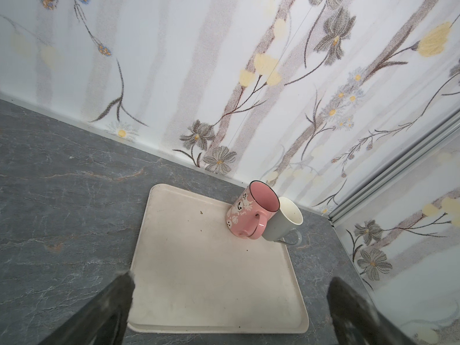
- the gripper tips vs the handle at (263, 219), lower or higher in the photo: lower
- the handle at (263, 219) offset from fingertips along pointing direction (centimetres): 26
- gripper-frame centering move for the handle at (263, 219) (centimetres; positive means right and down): [7, 18]
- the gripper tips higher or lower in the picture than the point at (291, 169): lower
